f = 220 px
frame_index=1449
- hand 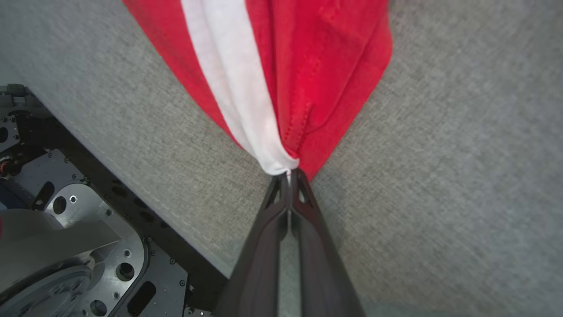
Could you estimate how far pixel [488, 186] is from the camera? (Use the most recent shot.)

6.8cm

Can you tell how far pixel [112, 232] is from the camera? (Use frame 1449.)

24.1cm

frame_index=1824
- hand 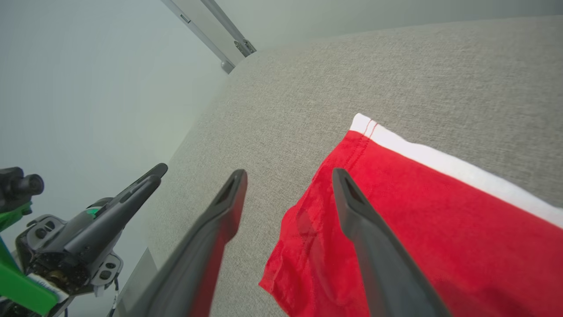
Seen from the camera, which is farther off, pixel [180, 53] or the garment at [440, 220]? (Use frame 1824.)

Pixel [180, 53]

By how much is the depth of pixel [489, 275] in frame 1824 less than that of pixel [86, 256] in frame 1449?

8.6cm

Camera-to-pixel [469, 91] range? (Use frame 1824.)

17.2cm

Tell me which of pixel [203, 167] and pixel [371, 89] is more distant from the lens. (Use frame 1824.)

Pixel [203, 167]

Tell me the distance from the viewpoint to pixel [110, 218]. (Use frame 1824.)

22.1cm

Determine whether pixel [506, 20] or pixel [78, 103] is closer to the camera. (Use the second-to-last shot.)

Pixel [506, 20]

